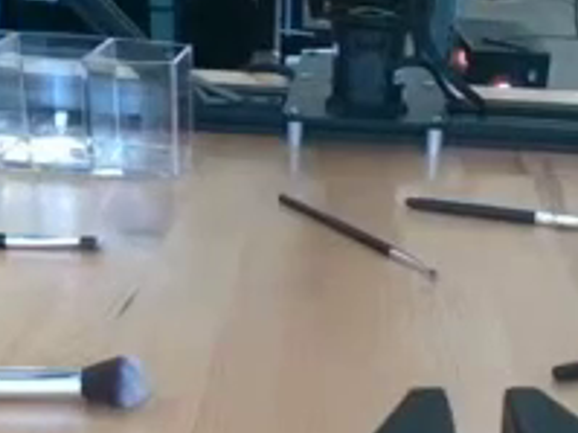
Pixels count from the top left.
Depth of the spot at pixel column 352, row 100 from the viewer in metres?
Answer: 0.747 metres
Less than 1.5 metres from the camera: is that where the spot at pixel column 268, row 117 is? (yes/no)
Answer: yes
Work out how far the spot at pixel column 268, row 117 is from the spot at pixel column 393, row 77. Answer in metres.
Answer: 0.103 metres
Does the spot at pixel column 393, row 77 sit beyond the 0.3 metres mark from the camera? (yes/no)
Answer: yes
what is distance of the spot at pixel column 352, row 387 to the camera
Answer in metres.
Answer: 0.415 metres
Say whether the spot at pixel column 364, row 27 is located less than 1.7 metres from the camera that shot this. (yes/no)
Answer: yes
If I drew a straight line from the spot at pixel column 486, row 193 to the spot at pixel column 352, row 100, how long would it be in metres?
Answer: 0.150 metres
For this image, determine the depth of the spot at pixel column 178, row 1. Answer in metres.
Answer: 2.082 metres
